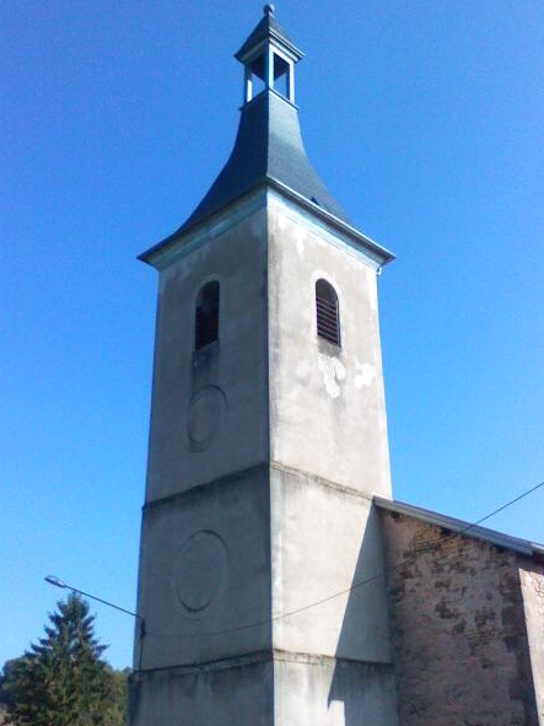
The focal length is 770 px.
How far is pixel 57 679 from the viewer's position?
39063 millimetres

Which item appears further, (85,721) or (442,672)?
(85,721)

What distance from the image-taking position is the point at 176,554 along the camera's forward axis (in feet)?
44.7

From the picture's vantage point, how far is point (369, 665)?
495 inches

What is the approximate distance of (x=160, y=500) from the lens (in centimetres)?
1432

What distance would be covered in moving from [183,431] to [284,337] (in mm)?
2659

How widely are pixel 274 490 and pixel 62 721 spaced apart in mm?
31135

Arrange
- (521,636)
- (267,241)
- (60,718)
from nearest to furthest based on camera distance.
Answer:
(521,636)
(267,241)
(60,718)

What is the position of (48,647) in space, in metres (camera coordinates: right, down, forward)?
(-11.97, 15.25, 41.50)

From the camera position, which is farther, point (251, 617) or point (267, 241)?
point (267, 241)

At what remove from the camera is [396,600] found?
526 inches

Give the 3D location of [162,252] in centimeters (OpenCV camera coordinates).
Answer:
(-243, -246, 1705)

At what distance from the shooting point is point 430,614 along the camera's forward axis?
500 inches

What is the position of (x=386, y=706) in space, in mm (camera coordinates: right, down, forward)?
(1840, 5536, 12445)

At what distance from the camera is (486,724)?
1133cm

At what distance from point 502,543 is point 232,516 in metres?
4.32

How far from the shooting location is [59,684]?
38625 mm

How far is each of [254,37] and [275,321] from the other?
9.93 meters

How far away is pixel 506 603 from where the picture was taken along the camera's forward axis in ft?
38.3

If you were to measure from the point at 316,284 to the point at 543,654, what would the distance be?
7784 mm

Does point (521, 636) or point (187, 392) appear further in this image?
point (187, 392)

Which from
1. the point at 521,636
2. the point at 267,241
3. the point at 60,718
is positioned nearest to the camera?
the point at 521,636

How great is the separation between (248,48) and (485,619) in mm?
15303
